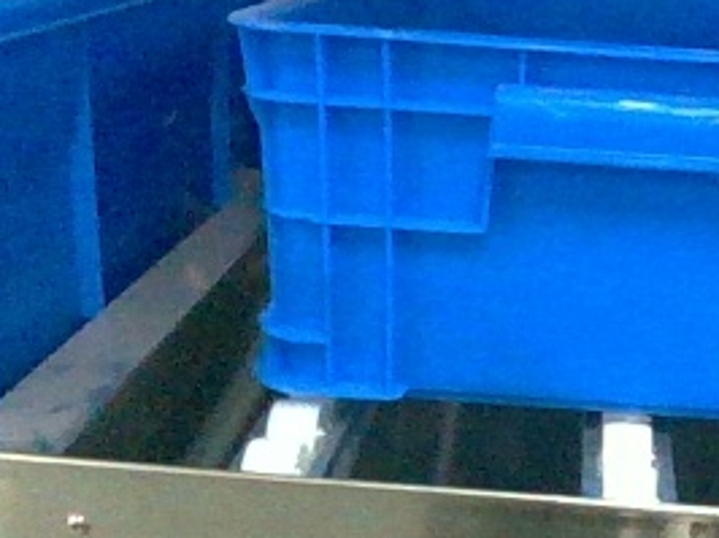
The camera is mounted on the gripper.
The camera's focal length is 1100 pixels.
**Question:** Where along the depth axis is the spot at [482, 220], counting from the camera?
1: 70.0 cm
2: 28.8 cm
3: 109.1 cm
4: 44.9 cm
**Answer:** 4

**Question:** Where along the depth axis is the spot at [68, 217], counting from the camera?
1: 33.1 cm
2: 51.4 cm
**Answer:** 2

**Question:** Where along the depth axis is the spot at [158, 506], counting from the camera?
1: 11.2 cm
2: 21.4 cm
3: 41.0 cm
**Answer:** 3

**Question:** Where along the depth axis is the spot at [525, 152], counting from the camera?
1: 19.1 cm
2: 198.6 cm
3: 91.1 cm
4: 41.7 cm
**Answer:** 4

**Question:** Where along the depth axis is the spot at [463, 79], counting from the camera?
1: 177.6 cm
2: 87.4 cm
3: 361.0 cm
4: 43.0 cm
**Answer:** 4

**Question:** Where along the depth axis is the spot at [323, 47], counting from the camera?
1: 43.3 cm
2: 21.0 cm
3: 89.1 cm
**Answer:** 1

**Question:** Along the viewing direction, how far away is the spot at [271, 339]?
1: 92.3 cm
2: 49.5 cm
3: 171.9 cm
**Answer:** 2

**Question:** Distance of the spot at [525, 152] relative to the spot at [482, 220]?
1: 1.6 cm
2: 2.6 cm
3: 1.0 cm
4: 4.2 cm
**Answer:** 4

